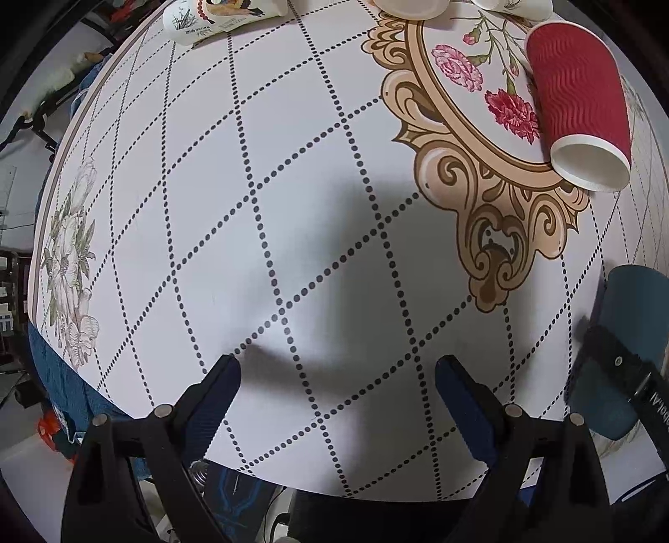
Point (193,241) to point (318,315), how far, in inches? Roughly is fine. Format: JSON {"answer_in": 4}
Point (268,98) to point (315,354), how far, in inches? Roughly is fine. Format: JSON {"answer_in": 7}
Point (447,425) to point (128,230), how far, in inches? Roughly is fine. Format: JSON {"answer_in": 11}
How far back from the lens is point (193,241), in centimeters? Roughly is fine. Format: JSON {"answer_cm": 14}
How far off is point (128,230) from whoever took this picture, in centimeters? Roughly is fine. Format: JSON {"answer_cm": 14}
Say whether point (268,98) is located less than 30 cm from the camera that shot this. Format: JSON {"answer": true}
